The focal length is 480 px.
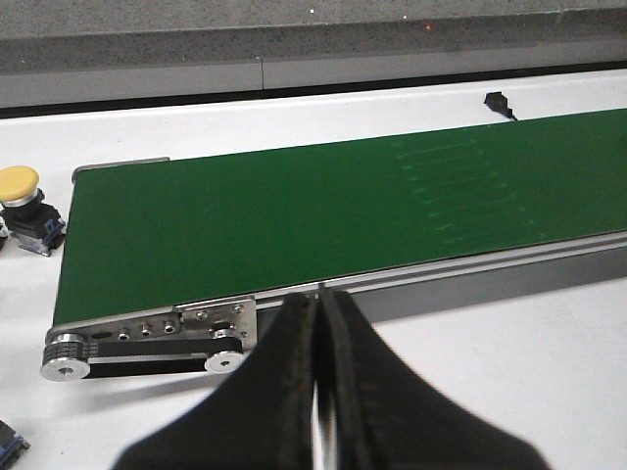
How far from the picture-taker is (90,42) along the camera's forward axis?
516 mm

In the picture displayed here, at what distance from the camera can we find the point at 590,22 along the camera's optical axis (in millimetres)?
619

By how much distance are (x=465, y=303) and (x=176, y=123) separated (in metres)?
0.377

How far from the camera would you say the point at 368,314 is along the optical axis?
38.5 centimetres

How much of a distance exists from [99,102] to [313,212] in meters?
0.347

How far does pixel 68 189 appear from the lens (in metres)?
0.485

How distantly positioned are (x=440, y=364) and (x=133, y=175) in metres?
0.290

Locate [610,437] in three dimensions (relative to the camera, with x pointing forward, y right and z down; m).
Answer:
(0.338, 0.208, 0.157)

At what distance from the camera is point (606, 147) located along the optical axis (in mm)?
451

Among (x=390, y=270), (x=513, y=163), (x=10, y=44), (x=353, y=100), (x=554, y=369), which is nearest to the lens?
(x=390, y=270)

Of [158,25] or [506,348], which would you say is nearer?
[506,348]

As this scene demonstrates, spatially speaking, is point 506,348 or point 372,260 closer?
point 372,260

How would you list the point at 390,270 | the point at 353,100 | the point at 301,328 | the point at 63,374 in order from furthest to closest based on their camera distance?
the point at 353,100, the point at 390,270, the point at 63,374, the point at 301,328

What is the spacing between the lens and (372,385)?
7.5 cm

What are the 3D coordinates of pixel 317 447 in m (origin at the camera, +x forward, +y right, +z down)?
(0.189, 0.001, 0.092)

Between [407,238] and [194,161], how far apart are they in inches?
7.61

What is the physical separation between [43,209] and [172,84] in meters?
0.232

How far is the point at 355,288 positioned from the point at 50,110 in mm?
442

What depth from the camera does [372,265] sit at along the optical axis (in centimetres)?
34.7

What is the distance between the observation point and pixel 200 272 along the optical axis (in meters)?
0.337

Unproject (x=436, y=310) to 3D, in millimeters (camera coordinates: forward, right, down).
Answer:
(404, 102, 82)

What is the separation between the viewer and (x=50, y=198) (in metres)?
0.476

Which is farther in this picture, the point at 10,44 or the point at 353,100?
the point at 353,100
